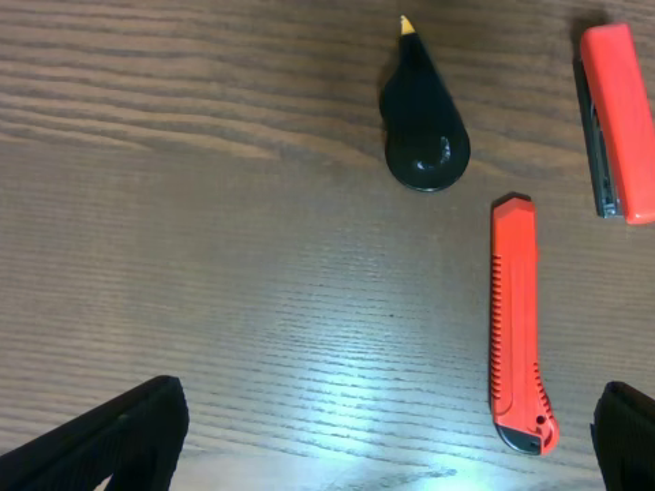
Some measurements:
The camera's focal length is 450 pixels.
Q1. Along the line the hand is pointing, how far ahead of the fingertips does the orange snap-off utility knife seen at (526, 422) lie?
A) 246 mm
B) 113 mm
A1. B) 113 mm

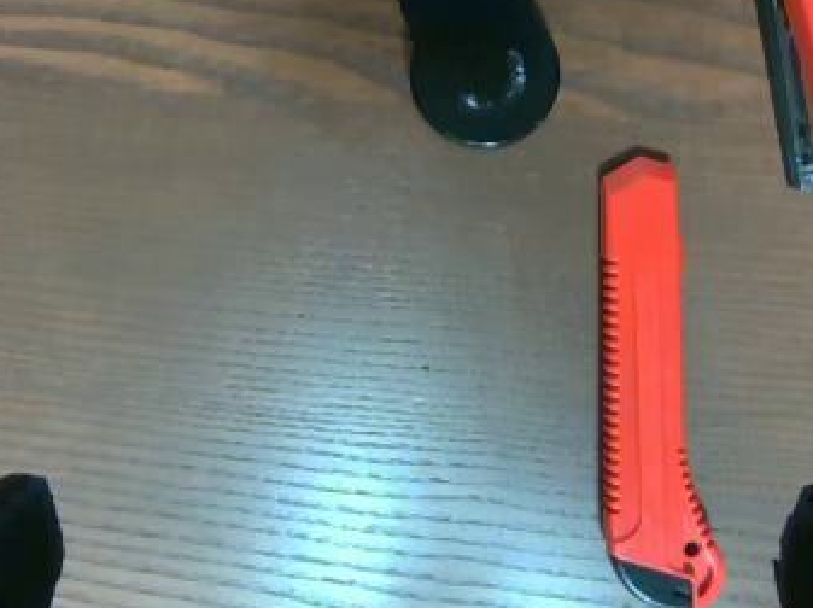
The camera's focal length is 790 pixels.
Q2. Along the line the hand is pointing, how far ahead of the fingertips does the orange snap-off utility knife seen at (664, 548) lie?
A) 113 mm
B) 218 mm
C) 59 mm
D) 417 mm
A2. A) 113 mm

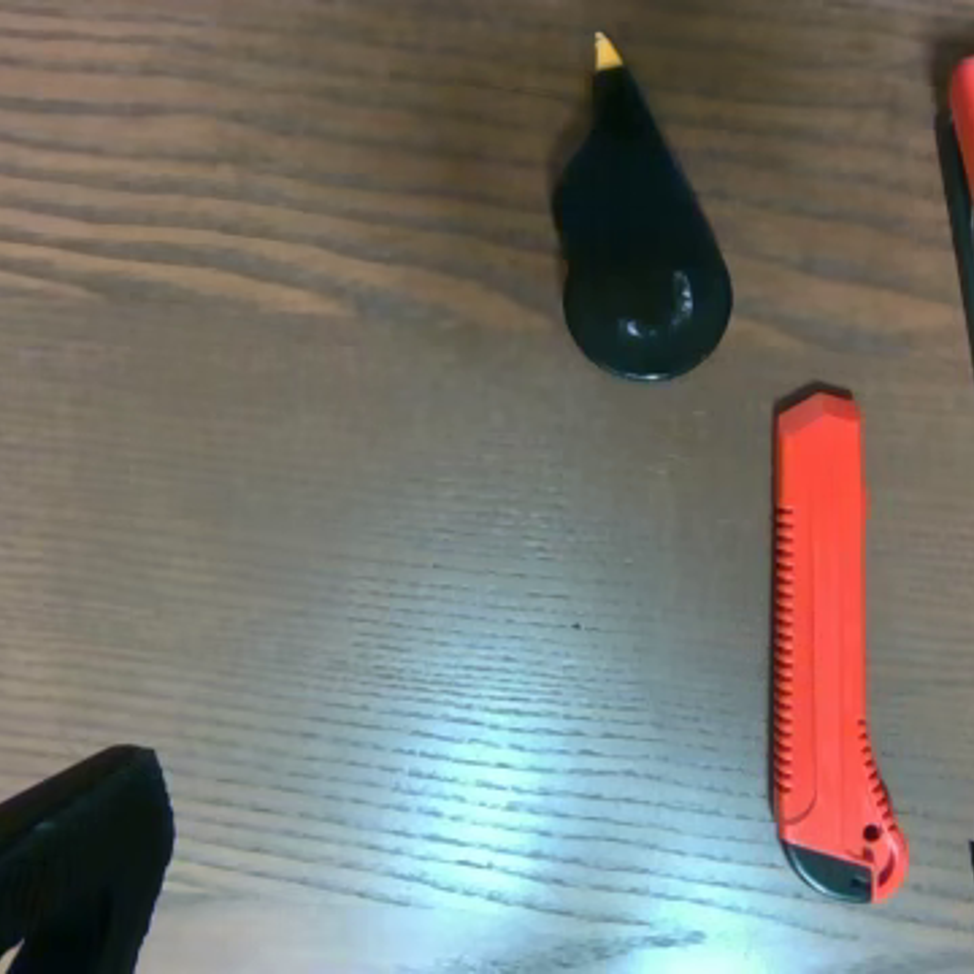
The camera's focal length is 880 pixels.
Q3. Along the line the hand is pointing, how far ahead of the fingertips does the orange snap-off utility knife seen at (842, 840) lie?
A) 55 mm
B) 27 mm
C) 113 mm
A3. C) 113 mm

